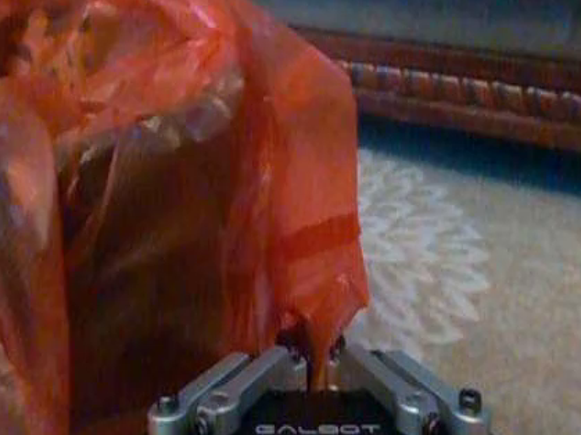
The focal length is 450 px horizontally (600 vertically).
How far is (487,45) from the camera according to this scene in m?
0.59

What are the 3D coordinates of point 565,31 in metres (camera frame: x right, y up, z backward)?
(0.334, 0.171, -0.549)

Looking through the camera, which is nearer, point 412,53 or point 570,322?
point 570,322

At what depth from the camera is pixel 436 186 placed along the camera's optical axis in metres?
0.68

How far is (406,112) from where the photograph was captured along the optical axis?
653mm

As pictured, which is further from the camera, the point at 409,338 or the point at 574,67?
the point at 574,67

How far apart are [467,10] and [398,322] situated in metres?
0.33

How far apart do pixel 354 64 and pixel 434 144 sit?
20.4cm

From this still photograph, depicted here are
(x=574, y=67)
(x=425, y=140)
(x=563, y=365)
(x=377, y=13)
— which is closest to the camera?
(x=563, y=365)

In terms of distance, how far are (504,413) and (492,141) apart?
0.47 m

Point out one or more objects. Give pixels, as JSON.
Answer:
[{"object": "garbage bag", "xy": [302, 268]}]

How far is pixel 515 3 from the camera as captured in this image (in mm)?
561

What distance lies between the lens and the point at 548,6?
0.55 m

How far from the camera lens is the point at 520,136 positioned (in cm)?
59.1

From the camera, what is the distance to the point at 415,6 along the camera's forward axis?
2.015 feet

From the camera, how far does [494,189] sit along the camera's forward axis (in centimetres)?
66.9

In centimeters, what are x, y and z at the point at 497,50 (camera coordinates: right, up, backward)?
(27.0, 16.4, -59.0)

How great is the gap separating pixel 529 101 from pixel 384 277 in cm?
26.0
